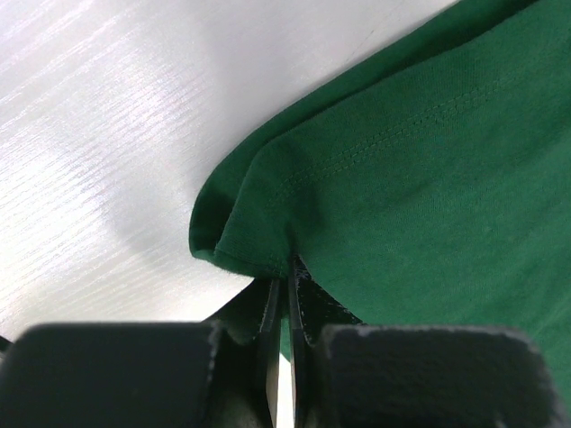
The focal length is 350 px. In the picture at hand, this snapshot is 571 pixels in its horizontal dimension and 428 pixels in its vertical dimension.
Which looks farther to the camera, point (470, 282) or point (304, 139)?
point (470, 282)

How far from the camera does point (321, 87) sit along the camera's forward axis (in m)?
0.11

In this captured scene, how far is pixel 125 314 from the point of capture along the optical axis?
153mm

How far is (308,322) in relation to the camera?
0.246ft

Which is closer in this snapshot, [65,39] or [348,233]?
[65,39]

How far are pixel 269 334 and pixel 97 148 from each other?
3.30 inches

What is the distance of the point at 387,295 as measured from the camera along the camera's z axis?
0.568 feet

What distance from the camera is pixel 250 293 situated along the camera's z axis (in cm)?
9.6

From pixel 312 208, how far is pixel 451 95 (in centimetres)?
6.2

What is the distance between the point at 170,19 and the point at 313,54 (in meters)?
0.04

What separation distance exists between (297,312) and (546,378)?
5.9 cm

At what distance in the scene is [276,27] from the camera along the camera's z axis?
0.318ft

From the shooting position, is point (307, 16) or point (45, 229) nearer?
point (307, 16)

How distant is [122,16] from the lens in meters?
0.09

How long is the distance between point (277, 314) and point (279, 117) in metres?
0.06

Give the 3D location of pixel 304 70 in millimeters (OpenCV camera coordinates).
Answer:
(5, -43, 105)

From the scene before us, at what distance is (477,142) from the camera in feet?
0.42

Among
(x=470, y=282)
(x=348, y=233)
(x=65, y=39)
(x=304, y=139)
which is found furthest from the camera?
(x=470, y=282)

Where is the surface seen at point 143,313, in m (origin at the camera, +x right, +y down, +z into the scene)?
(-0.064, 0.044, 0.154)

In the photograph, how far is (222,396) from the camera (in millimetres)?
35

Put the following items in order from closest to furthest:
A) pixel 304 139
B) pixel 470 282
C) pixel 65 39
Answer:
1. pixel 65 39
2. pixel 304 139
3. pixel 470 282

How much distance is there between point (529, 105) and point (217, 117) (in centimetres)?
11.0

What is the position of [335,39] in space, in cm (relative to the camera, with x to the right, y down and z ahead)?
(1.4, -5.0, 10.1)
